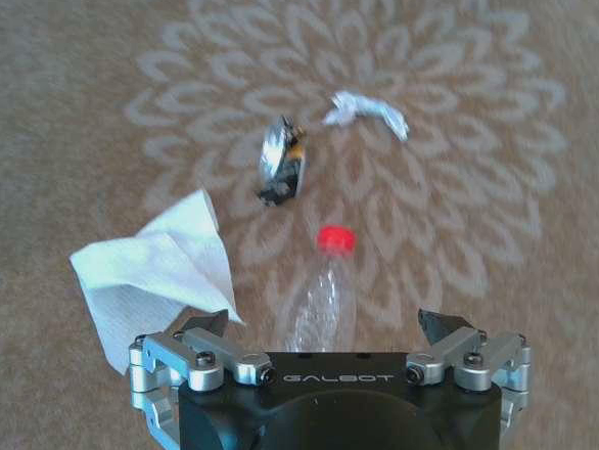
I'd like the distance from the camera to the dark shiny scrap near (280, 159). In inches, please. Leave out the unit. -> 13.1
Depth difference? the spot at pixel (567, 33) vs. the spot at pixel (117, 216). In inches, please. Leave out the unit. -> 2.7
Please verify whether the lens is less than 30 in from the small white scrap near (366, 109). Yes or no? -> Yes
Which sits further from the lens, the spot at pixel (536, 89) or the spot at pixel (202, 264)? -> spot at pixel (536, 89)
